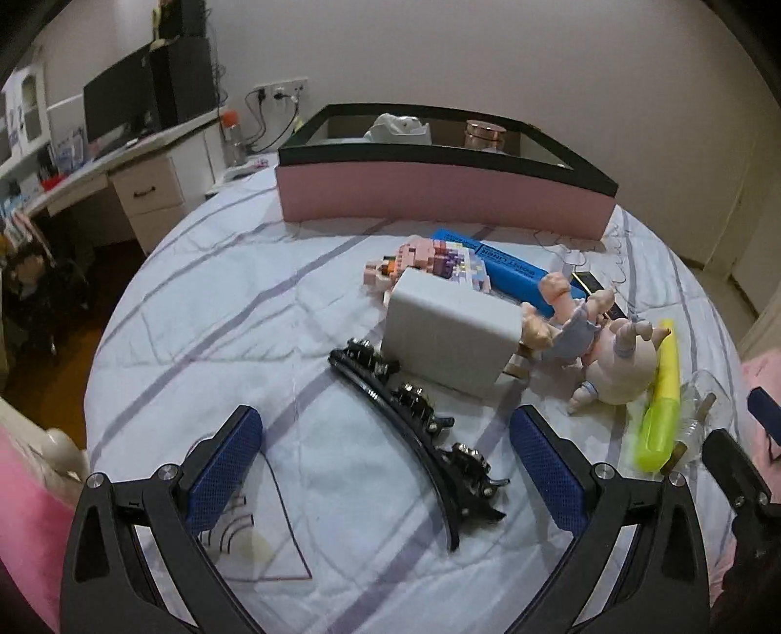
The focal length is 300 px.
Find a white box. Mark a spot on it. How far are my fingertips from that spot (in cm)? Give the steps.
Where the fingertips would meet: pixel (382, 399), depth ≈ 13.1 cm
White box: pixel (448, 332), depth ≈ 10.3 cm
Forward = object depth - fingertip depth = 10.3 - 13.1 = -2.8 cm
Right of the fingertips ≈ 2.3 cm
Down from the fingertips ≈ -3.1 cm
Total distance = √(forward² + right² + down²) = √((-2.8)² + 2.3² + (-3.1)²) = 4.8 cm
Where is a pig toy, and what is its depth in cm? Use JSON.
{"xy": [616, 375], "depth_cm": 9.6}
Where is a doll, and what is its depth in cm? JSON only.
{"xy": [561, 321], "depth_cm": 11.3}
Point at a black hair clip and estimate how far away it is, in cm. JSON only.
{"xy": [415, 434], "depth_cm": 9.8}
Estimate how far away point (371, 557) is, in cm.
7.4
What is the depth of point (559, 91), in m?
0.91
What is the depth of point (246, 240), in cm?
18.8
